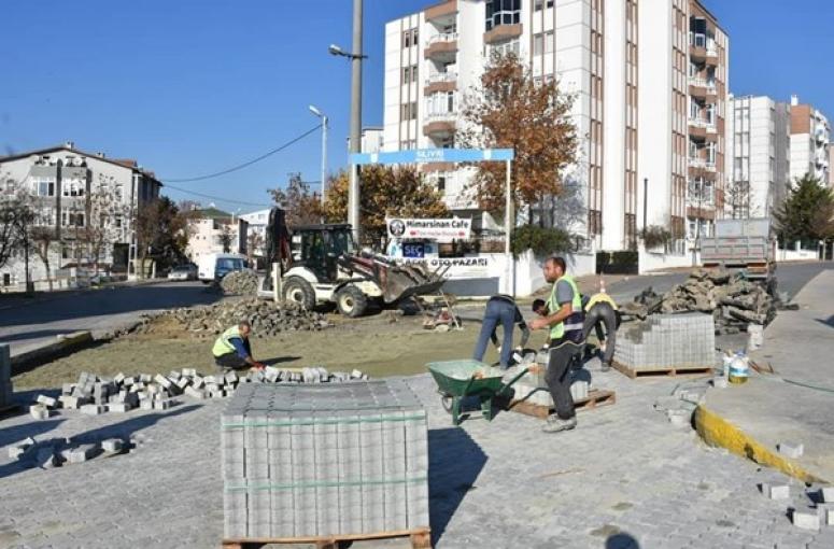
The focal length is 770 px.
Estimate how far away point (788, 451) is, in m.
6.180
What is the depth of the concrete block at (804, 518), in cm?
486.3
